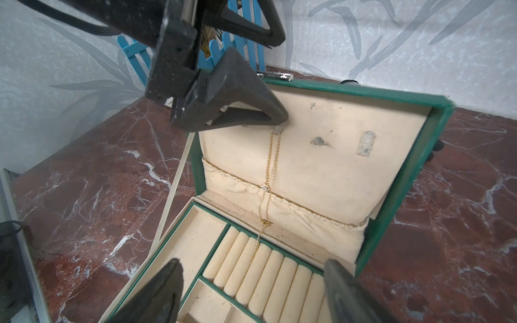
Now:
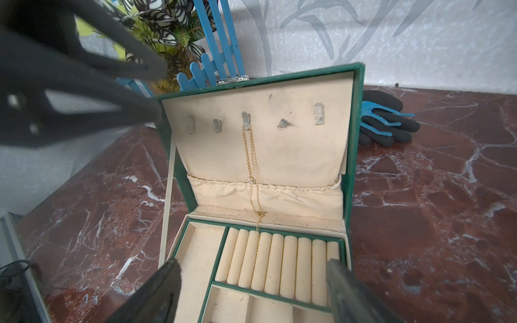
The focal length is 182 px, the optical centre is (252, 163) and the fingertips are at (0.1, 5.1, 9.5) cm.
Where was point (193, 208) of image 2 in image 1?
[201, 192]
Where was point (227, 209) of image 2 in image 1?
[233, 204]
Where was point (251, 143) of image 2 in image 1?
[276, 150]
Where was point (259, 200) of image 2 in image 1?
[268, 210]
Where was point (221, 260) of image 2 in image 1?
[214, 257]
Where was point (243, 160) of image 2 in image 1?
[262, 163]
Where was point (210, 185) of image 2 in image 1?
[222, 176]
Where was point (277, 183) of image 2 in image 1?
[292, 200]
